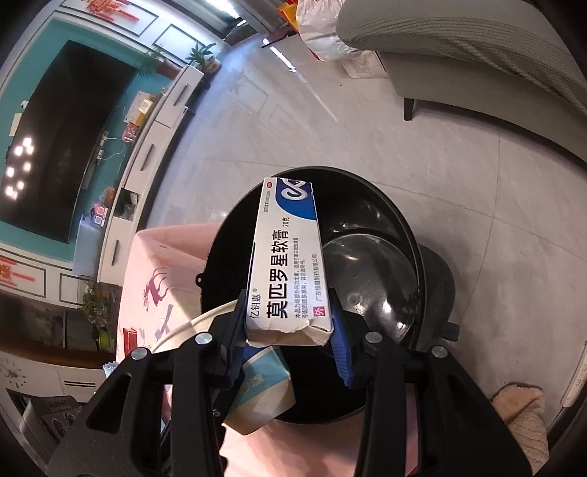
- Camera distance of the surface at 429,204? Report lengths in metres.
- 0.493 m
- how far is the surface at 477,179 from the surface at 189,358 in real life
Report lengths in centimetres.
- 65.0 cm
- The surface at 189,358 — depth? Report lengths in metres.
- 0.066 m
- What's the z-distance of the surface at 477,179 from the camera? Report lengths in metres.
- 0.417 m
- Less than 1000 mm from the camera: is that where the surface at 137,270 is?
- yes
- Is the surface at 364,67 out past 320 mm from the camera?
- yes
